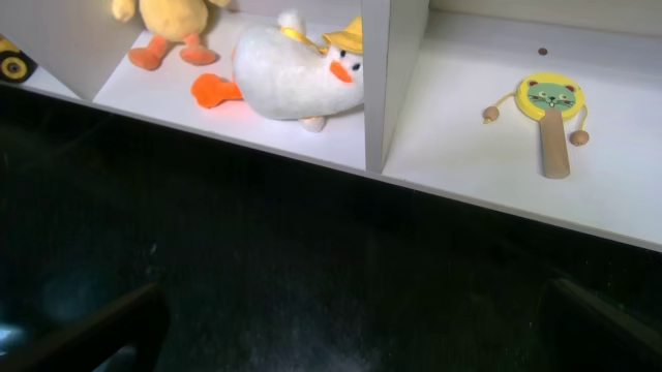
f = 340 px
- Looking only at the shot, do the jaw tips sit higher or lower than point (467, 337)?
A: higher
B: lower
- A
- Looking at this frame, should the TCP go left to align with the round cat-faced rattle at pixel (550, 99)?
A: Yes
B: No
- B
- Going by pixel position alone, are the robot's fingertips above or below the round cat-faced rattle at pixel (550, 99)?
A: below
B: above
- A
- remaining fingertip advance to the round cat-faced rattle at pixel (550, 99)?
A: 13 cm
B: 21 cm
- B
